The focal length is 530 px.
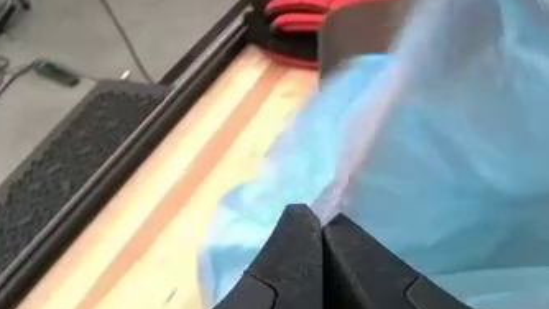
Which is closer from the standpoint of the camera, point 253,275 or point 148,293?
point 253,275

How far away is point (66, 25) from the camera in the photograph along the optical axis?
2578 millimetres

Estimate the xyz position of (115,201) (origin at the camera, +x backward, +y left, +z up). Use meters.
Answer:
(-0.542, 0.161, -0.047)

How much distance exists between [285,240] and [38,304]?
1.475ft

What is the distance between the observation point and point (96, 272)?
0.48 meters

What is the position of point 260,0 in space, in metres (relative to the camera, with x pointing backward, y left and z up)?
(-0.696, 0.018, 0.202)

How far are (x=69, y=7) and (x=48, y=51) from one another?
1.353ft

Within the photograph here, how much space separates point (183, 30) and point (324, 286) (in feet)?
7.71

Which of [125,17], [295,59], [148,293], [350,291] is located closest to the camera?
[350,291]

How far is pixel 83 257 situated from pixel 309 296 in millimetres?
473

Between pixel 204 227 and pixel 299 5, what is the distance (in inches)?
11.81

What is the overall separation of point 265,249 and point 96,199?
0.49m

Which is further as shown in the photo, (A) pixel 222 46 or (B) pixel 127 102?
(B) pixel 127 102

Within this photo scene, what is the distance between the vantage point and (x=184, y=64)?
2.13m

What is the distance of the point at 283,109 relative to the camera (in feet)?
1.98

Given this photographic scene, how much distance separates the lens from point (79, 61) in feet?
7.55

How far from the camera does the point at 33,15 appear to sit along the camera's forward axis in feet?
8.92

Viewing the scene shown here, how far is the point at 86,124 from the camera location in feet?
3.22

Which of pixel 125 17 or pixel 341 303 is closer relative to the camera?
pixel 341 303

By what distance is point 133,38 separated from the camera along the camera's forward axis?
2.36 metres

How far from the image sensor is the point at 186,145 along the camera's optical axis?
587 mm

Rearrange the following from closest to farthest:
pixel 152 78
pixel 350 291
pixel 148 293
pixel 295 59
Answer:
pixel 350 291, pixel 148 293, pixel 295 59, pixel 152 78

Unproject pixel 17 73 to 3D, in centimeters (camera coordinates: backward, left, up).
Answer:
(-233.5, 113.7, 36.0)
